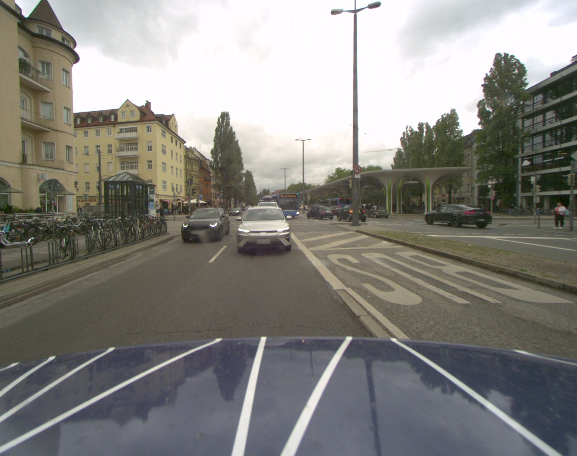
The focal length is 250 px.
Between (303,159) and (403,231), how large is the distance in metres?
37.6

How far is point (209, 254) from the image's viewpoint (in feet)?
28.6

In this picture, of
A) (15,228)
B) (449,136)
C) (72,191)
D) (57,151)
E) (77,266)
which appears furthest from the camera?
(449,136)

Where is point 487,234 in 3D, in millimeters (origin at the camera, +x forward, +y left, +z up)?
(14723, -10467, -272)

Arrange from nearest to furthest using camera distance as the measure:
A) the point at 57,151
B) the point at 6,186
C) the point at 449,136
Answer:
the point at 6,186 < the point at 57,151 < the point at 449,136

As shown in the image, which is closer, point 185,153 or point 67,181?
point 67,181

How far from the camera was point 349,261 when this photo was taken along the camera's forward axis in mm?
7522

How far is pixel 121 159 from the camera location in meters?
44.8

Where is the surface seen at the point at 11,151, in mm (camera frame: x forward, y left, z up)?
(17609, 22125, 6031)

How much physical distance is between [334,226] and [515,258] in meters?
11.7

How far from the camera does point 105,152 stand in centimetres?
4538

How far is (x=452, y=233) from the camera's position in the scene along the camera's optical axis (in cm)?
1458

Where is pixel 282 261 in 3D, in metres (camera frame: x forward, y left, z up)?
(7.66, 0.25, -0.98)

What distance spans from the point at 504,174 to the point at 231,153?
6161 cm

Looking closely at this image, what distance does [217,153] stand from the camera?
7149cm

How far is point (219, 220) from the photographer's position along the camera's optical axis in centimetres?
1179

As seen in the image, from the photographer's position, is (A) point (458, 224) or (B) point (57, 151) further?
(B) point (57, 151)

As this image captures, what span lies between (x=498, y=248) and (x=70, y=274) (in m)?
13.4

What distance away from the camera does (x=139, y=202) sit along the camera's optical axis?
61.1 ft

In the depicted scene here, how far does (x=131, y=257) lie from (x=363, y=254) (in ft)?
25.2

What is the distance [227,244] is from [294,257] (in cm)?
403

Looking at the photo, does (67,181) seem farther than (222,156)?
No

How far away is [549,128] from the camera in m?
44.2
